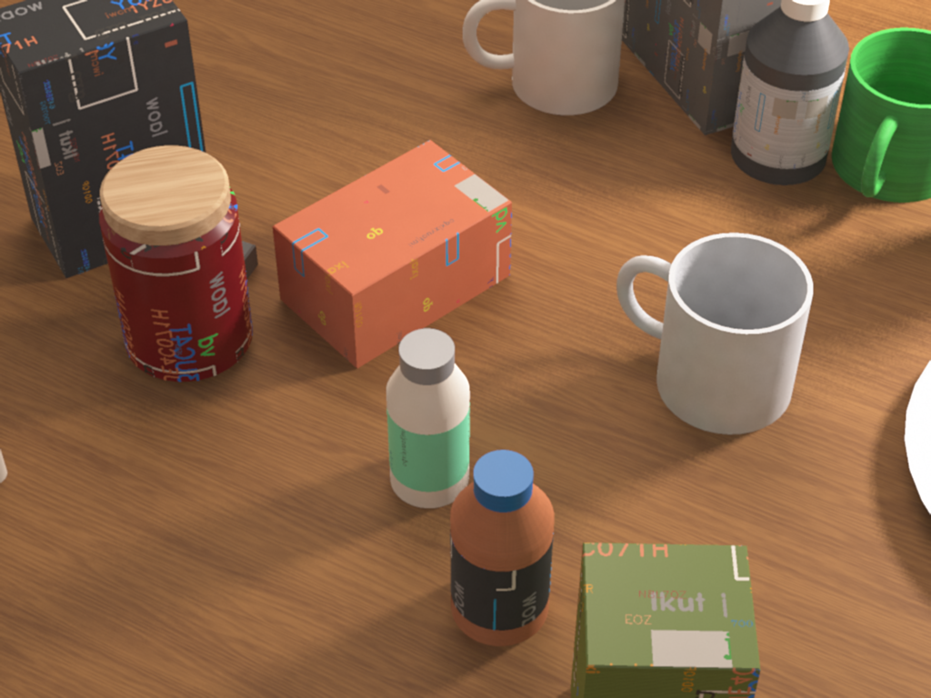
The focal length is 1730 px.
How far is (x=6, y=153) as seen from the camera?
121.1 centimetres

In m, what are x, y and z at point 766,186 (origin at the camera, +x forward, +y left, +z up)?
(1.188, -0.207, 0.111)

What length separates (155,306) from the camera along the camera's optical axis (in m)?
1.009

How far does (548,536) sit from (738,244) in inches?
9.71

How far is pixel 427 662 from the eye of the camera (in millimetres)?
926

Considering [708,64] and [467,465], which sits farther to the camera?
[708,64]

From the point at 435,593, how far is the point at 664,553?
0.597 ft

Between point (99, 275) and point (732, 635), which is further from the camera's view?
point (99, 275)

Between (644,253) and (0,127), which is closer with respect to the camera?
(644,253)

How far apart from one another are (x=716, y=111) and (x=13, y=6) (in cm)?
48.1

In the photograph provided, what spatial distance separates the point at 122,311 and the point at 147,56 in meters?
0.154

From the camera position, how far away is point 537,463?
1.020 meters

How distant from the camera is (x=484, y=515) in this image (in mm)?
871

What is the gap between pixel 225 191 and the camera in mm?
990

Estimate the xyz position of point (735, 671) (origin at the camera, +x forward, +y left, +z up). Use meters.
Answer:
(0.774, -0.121, -0.144)

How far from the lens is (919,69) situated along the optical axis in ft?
3.918

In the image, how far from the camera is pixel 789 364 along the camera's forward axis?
101.0cm
